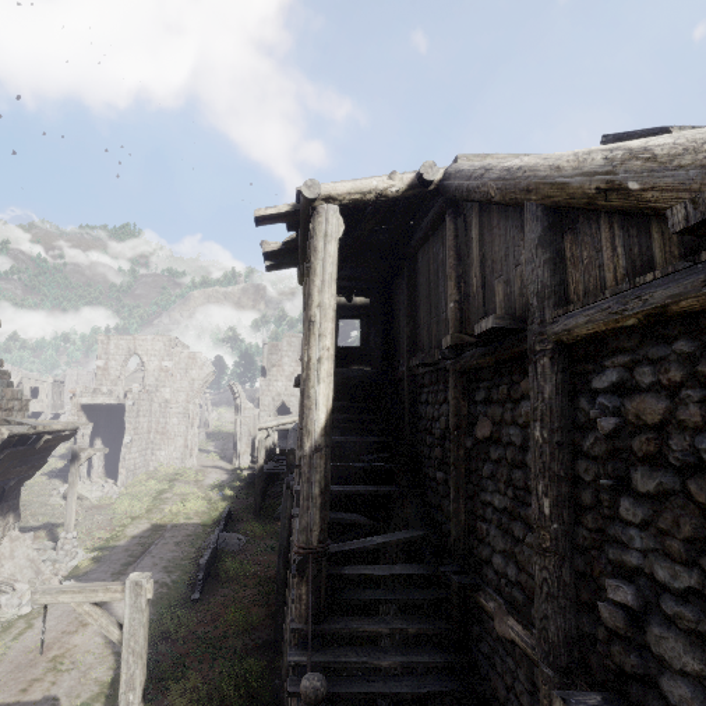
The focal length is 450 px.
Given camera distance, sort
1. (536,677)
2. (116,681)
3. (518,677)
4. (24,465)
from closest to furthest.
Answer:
1. (536,677)
2. (518,677)
3. (116,681)
4. (24,465)

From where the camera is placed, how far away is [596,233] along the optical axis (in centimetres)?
386

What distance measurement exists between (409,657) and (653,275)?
5.32m

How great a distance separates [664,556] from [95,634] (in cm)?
1545

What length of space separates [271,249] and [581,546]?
25.1 ft

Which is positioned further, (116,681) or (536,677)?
(116,681)

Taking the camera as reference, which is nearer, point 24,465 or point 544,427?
point 544,427

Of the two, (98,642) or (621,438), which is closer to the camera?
(621,438)

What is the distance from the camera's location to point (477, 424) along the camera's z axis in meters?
5.94

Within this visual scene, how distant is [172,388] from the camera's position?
35.3 metres

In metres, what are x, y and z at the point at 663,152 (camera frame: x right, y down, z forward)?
(1.98, -1.29, 3.02)

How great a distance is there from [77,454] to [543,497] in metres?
19.7

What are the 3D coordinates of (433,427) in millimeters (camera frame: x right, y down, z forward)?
(1335, 1265, 7770)

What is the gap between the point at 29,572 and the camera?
15.5 meters

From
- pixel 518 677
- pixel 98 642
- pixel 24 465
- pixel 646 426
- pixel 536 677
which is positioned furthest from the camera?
pixel 24 465

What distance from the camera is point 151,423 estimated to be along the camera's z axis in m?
34.4

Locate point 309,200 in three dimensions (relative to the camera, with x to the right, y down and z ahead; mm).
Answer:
(-703, -2374, 6852)

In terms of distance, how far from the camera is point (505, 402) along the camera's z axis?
17.4 ft

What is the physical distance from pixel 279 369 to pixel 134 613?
103 ft

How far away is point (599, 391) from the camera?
12.2ft

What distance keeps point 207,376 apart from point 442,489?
31658 mm

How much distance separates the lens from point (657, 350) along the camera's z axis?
124 inches

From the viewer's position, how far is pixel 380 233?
9.37 meters
